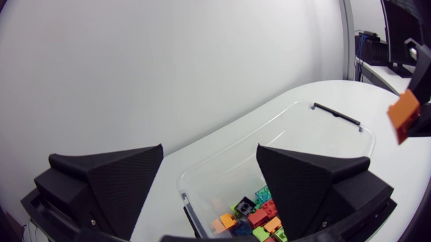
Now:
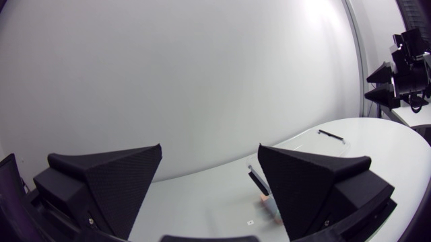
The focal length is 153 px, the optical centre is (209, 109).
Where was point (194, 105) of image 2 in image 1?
[107, 79]
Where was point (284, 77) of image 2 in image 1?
[244, 23]
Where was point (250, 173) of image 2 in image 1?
[185, 212]
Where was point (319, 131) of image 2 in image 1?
[314, 105]
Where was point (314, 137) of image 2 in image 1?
[306, 113]
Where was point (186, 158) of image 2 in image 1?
hidden
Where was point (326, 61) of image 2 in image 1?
[300, 10]
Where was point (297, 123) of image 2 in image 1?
[266, 86]
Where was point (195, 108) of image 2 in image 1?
[109, 83]
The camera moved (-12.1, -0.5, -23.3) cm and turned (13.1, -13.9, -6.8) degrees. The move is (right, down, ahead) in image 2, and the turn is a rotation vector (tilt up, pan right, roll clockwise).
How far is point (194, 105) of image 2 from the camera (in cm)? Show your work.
Same point in image 1: (107, 79)
Lens distortion: too large to triangulate
Estimated depth ≈ 65.4 cm
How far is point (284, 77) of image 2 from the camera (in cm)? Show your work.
Same point in image 1: (244, 23)
Lens distortion: too large to triangulate
Estimated depth ≈ 70.6 cm
